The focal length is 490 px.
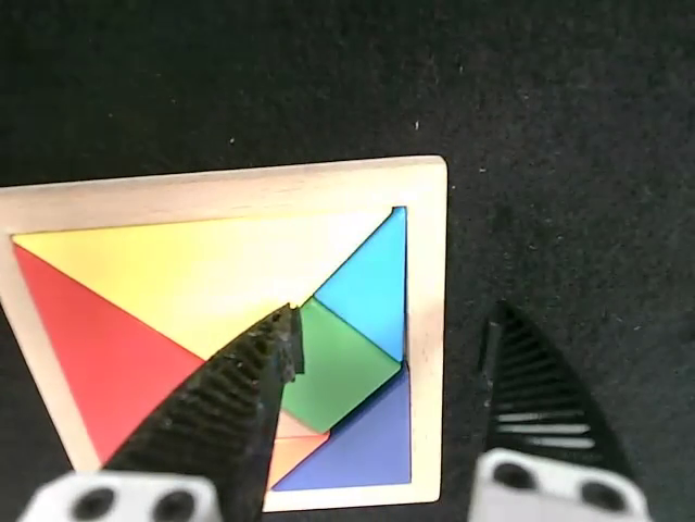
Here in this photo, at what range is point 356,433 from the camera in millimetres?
165

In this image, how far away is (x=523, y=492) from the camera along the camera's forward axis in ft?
0.244

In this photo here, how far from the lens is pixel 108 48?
0.387 feet

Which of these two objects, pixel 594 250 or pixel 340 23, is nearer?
pixel 340 23

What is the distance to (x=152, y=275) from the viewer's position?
140 mm

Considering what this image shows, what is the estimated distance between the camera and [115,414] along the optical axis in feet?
0.529

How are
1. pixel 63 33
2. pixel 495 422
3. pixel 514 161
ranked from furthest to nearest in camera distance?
pixel 514 161
pixel 63 33
pixel 495 422

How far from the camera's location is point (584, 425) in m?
0.087

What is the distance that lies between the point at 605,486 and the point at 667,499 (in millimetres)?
172

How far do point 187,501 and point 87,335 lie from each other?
0.297 ft

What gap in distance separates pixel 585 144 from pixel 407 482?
126mm

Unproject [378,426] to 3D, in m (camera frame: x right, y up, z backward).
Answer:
(0.012, -0.058, -0.164)

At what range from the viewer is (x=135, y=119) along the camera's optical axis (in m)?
0.125

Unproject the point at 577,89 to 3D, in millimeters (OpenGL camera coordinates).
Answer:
(62, 43, -129)

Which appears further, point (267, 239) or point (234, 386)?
point (267, 239)

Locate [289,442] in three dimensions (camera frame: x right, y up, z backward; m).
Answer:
(-0.017, -0.063, -0.165)

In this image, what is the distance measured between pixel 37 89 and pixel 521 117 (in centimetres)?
12.3

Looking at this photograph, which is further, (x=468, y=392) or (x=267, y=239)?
(x=468, y=392)

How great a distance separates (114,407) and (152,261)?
56mm

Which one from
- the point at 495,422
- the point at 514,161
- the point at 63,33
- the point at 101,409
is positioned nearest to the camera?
the point at 495,422

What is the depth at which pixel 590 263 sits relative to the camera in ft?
0.499

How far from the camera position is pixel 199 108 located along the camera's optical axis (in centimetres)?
12.5

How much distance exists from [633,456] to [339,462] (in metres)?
0.115
